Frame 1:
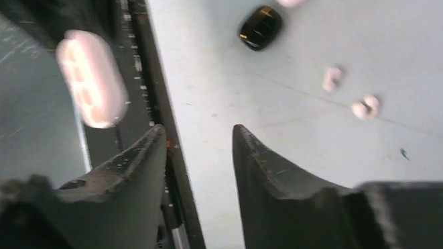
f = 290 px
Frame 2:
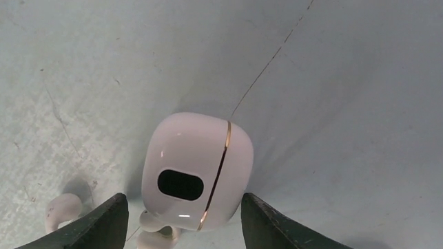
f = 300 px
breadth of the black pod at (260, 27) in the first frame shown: 5.2 centimeters
